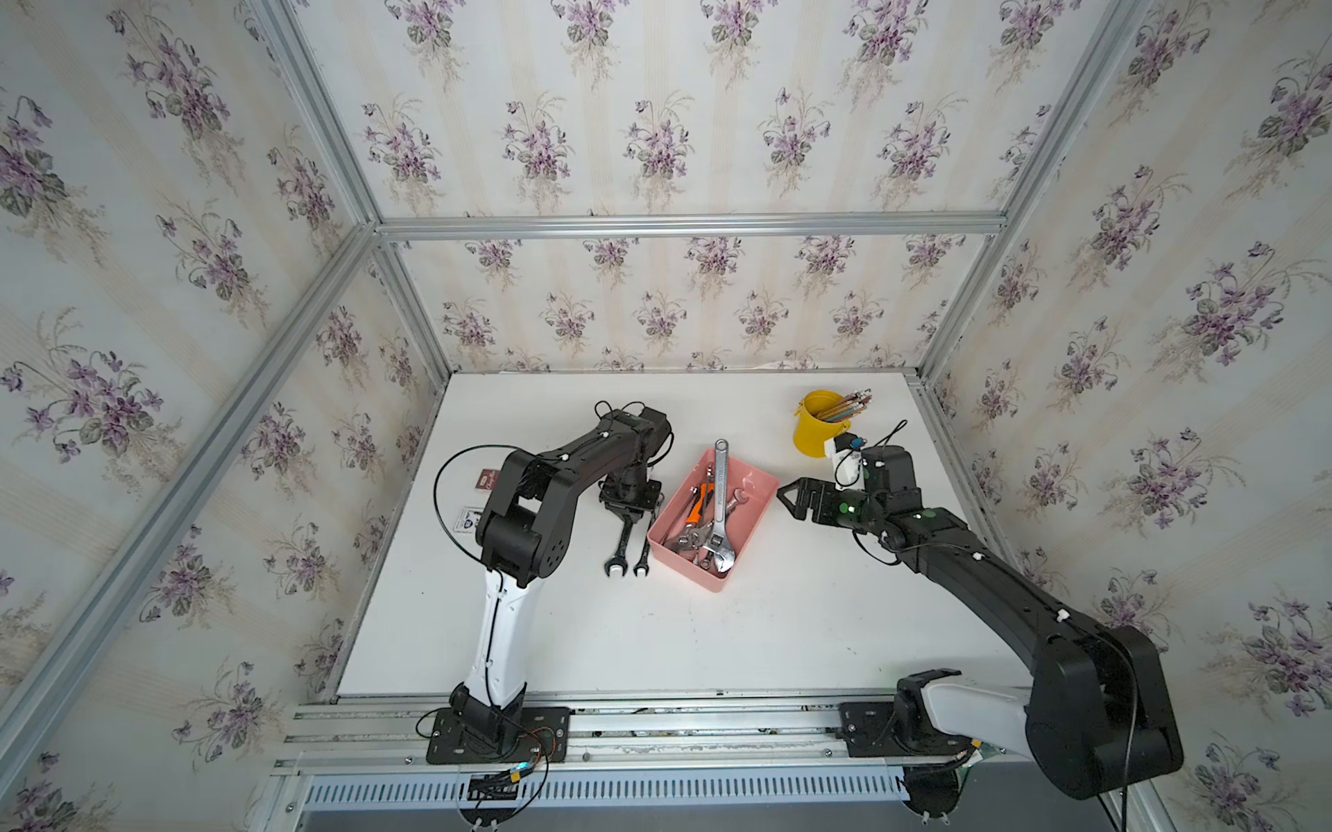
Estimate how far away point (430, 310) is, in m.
1.122
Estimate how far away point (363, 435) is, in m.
0.958
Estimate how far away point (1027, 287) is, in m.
0.949
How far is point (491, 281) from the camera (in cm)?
107.4
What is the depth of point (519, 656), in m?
0.640
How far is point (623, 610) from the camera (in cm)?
90.2
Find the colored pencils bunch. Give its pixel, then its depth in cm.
(849, 406), 96.3 cm
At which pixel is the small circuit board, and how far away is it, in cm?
(499, 785), 72.2 cm
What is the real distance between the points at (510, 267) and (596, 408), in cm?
45.4
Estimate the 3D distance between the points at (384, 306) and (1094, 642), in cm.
120.5
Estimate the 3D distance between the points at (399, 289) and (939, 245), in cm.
110.8
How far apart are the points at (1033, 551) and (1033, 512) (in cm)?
7.3
